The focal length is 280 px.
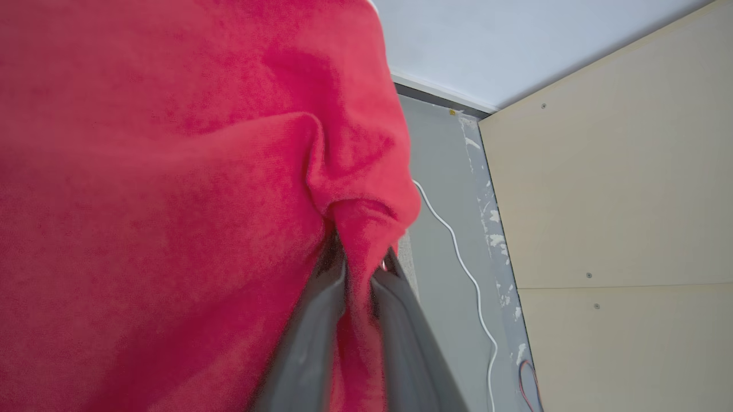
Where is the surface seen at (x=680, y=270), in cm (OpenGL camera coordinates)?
(65.5, -9.1, -55.5)

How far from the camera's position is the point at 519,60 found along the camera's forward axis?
0.67m

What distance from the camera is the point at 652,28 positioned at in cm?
60.9

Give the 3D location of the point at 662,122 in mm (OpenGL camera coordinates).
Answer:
(657, 234, -592)

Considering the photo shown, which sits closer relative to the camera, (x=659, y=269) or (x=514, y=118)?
(x=659, y=269)

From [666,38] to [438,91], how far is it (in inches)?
20.24

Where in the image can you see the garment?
(171, 201)

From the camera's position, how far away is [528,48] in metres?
0.64

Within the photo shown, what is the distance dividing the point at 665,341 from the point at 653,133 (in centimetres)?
46.6

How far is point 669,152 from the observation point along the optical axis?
58.1cm

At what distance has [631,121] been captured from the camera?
63.7cm

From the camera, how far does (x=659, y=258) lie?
587 millimetres

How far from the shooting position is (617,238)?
650mm

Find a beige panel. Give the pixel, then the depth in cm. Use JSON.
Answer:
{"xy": [618, 201], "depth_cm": 65.0}

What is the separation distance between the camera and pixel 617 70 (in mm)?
661

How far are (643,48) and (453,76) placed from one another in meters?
0.44

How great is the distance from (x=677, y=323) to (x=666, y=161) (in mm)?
352

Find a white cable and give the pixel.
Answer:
(456, 247)

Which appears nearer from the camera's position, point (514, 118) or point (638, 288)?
point (638, 288)

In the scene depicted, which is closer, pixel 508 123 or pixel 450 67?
pixel 450 67
